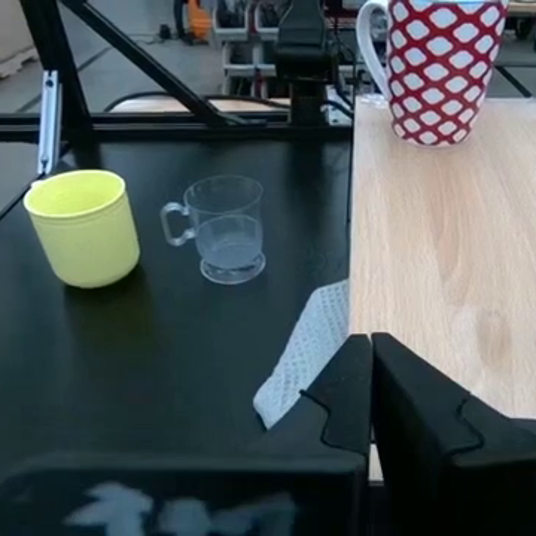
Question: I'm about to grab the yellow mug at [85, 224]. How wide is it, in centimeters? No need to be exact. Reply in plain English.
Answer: The yellow mug at [85, 224] has a width of 8 centimeters.

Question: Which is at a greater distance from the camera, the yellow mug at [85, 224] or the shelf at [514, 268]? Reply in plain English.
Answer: Of the yellow mug at [85, 224] and the shelf at [514, 268], the more distant from the viewpoint is the yellow mug.

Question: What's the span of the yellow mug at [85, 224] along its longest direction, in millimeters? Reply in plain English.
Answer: The longest visible dimension of the yellow mug at [85, 224] is 118 millimeters.

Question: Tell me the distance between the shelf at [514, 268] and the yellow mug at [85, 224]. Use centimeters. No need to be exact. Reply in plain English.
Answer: The yellow mug at [85, 224] lies at a distance from the shelf at [514, 268] of about 35 centimeters.

